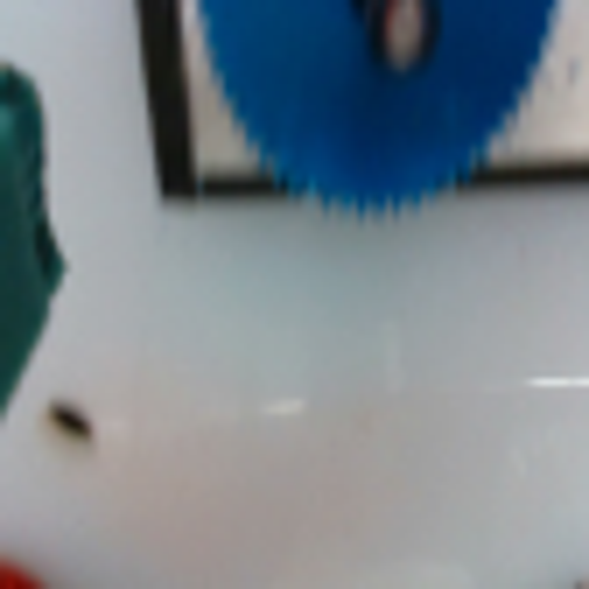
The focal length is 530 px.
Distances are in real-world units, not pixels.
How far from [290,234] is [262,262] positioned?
0.019 meters

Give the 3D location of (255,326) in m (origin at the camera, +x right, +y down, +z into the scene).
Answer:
(-0.020, 0.015, 0.254)

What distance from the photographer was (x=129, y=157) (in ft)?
0.740

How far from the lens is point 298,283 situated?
0.805ft

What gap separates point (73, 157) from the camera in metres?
0.225

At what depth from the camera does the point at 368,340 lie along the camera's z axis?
256mm

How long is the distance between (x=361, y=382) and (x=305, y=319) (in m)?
0.045

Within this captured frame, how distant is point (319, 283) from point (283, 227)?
3.1cm

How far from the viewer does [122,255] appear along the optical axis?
243 millimetres

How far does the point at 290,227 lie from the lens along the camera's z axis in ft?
0.773

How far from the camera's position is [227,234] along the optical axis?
0.238m

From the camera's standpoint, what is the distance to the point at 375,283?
24.5cm

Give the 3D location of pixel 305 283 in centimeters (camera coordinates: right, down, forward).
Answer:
(0.3, -0.5, 24.5)

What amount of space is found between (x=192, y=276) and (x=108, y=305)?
0.046 metres

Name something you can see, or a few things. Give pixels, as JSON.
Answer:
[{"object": "blue gear", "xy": [354, 115]}, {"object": "red gear", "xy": [17, 571]}]
